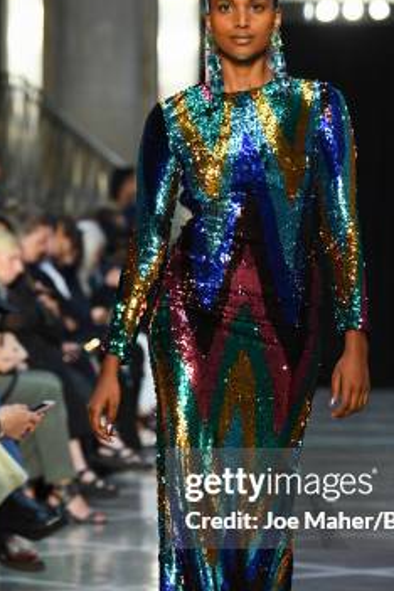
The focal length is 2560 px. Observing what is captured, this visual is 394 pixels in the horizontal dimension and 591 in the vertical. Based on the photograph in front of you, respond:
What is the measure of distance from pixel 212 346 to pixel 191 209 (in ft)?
1.10

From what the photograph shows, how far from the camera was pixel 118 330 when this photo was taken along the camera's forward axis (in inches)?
238

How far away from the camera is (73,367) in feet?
43.8

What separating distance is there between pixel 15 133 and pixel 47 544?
35.6 ft

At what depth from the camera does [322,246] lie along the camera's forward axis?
19.9 ft

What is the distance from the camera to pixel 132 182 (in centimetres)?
1849

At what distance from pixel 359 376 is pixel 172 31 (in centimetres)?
1727

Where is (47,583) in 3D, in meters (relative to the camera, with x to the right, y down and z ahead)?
(-0.56, 1.08, 9.62)

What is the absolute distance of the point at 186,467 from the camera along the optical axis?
5.97m

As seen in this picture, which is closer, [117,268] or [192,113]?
[192,113]

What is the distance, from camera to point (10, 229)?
11.8 m

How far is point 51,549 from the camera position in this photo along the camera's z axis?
35.3ft

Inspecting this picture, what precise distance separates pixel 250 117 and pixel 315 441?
34.1 ft

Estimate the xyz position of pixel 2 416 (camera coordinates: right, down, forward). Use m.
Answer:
(-0.59, 0.37, 7.78)

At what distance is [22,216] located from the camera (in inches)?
653

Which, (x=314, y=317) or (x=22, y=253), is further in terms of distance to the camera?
(x=22, y=253)

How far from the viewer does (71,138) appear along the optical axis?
21775 mm

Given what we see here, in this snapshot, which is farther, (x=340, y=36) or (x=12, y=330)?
(x=340, y=36)

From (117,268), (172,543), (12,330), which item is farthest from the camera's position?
(117,268)

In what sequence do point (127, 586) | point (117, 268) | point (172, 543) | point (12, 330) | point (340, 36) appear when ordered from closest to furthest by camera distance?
point (172, 543)
point (127, 586)
point (12, 330)
point (117, 268)
point (340, 36)

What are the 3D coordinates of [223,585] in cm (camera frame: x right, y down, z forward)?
(6, 67, 593)

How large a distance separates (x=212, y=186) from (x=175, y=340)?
373mm

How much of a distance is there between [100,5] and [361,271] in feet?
54.9
